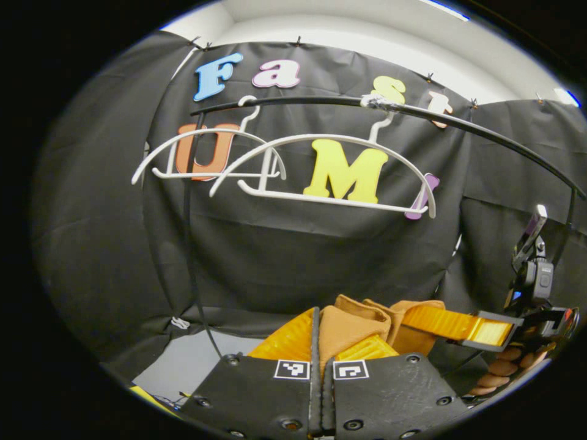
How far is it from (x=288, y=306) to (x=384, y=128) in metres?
1.061

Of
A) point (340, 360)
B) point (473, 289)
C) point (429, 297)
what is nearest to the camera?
point (340, 360)

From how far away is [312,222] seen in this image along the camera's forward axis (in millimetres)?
766

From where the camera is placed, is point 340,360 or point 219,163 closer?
point 340,360

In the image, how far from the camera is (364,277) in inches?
33.56

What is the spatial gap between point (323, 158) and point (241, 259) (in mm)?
589

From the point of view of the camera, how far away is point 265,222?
30.35 inches

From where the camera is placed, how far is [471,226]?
0.640 m

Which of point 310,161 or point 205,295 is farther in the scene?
point 205,295

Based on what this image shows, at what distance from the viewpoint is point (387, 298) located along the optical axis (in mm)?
891

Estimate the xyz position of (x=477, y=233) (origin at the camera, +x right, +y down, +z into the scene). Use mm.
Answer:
(847, 68, 599)

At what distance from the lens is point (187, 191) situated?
39.1cm

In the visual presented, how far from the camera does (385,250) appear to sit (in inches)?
31.68

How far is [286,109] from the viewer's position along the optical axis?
0.669 metres

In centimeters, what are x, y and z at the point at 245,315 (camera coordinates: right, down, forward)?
(-29.0, 59.8, 94.4)

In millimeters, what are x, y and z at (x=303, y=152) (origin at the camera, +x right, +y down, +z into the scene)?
(32, -293, 703)

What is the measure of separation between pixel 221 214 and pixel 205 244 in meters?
0.188

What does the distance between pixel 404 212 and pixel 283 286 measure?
675 mm

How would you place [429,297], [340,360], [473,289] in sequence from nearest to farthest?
[340,360], [473,289], [429,297]

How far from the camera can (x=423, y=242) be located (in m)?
0.785

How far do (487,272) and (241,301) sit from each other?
1215 millimetres

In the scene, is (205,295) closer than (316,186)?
No

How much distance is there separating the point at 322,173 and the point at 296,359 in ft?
2.334
